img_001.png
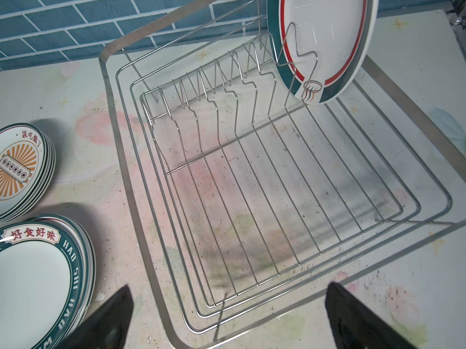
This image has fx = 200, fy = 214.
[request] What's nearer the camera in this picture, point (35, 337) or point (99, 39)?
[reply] Point (35, 337).
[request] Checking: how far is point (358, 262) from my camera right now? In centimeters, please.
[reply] 27 cm.
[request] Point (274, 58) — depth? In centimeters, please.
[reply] 35 cm.
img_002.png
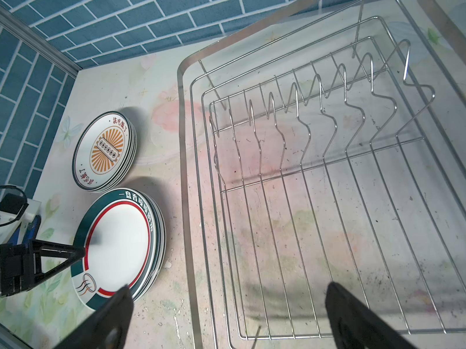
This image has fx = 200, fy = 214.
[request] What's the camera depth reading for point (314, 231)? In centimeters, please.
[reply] 29 cm.
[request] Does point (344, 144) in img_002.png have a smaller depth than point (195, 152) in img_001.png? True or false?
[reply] True.
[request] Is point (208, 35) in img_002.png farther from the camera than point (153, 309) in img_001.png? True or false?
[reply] True.
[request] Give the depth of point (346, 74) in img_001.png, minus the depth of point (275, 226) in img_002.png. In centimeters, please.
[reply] -6 cm.
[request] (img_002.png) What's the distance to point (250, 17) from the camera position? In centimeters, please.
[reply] 46 cm.
